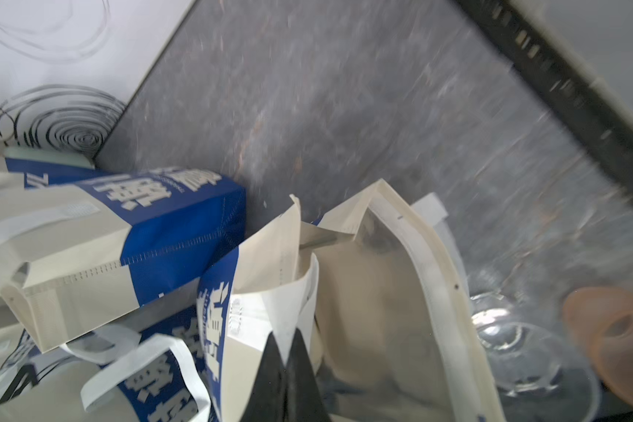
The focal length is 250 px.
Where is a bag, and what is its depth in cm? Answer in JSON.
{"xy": [78, 250], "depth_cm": 22.8}
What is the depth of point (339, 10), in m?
0.351
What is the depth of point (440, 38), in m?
0.296
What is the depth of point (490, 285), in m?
0.279
